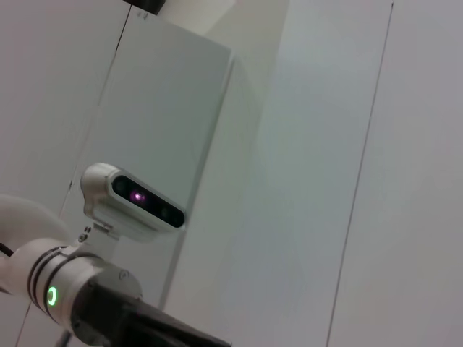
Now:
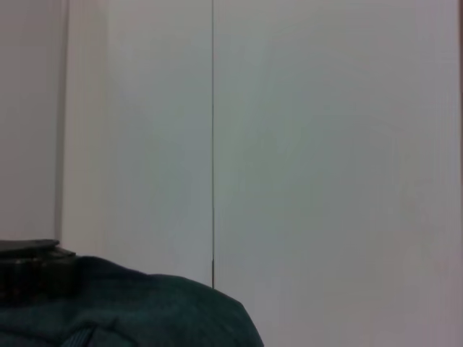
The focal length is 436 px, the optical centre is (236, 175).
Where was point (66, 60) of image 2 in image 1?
[216, 136]
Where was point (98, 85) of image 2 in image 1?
[240, 165]
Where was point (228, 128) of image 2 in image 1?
[367, 240]
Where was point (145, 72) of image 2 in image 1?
[289, 165]
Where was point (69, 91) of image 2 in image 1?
[212, 164]
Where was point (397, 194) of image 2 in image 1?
out of view
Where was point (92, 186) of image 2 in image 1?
[212, 257]
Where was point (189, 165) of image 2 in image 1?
[316, 266]
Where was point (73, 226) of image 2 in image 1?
[184, 289]
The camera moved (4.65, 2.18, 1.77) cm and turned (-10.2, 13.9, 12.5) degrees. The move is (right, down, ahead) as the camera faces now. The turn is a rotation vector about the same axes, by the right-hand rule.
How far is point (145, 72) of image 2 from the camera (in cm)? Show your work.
In image 1: (289, 165)
Lens distortion: small
Without the rotation = (289, 165) rotated by (10.2, -13.9, -12.5) degrees = (171, 87)
Parallax in x = 171 - 145 = 26 px
Pixels from centre = 171 - 236 = -65 px
Depth = (focal length × move right - pixels from centre × move ahead) / parallax = (436 × 4.65 - (-65) × 1.77) / 26 = (2027.4 - (-115.05)) / 26 = 2142.45 / 26 = 82.4 cm
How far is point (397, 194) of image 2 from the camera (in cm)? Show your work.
In image 1: out of view, so can't triangulate
Estimated depth ≈ 43.9 cm
